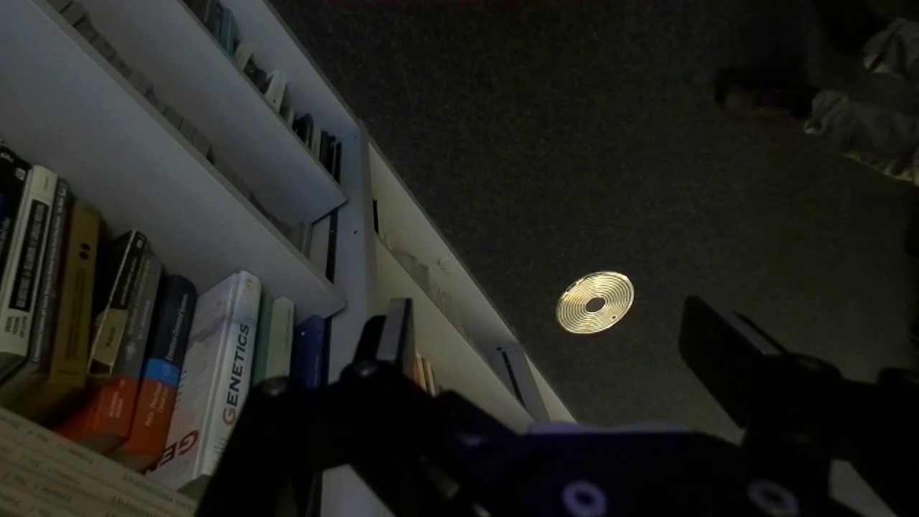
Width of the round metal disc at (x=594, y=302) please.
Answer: 31.5 centimetres
